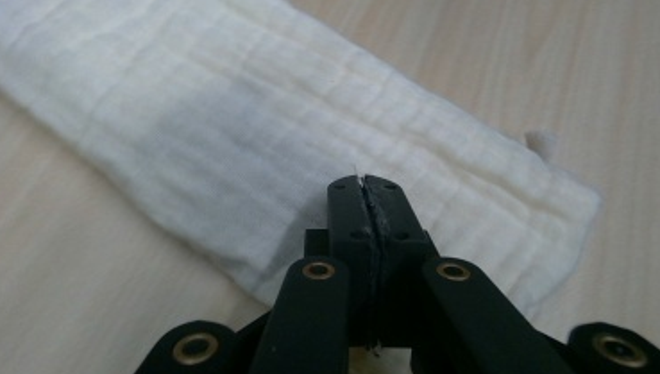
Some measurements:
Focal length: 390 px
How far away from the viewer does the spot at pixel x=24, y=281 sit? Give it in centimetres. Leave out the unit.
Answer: 10.3
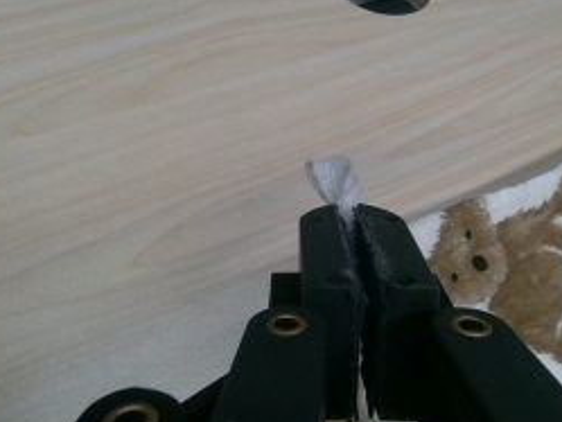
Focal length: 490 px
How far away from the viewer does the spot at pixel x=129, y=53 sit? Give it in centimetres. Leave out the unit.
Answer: 20.5
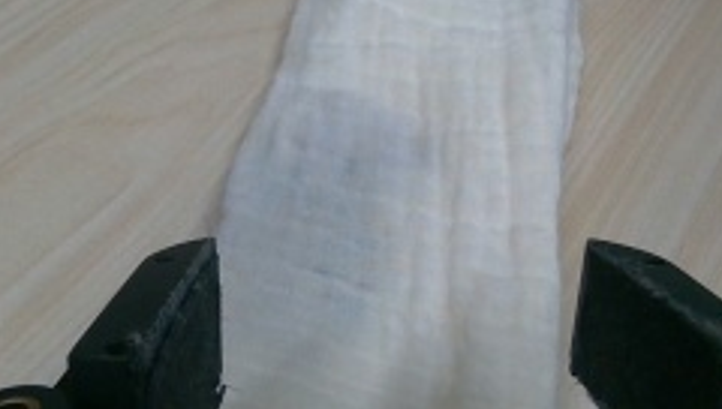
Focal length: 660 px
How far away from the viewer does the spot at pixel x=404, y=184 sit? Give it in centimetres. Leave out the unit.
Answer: 17.5
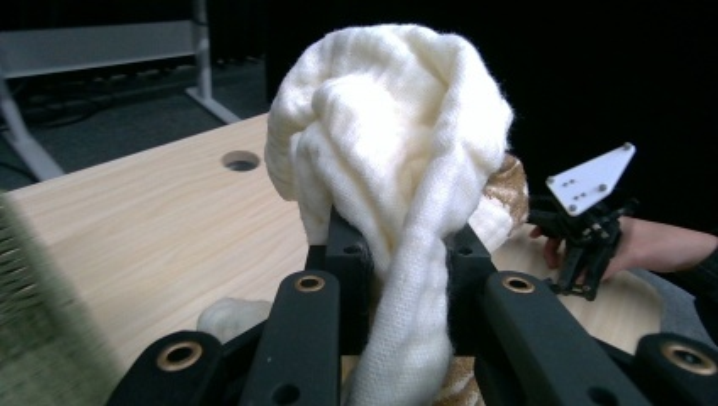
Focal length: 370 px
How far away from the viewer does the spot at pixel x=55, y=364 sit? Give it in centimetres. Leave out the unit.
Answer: 26.3
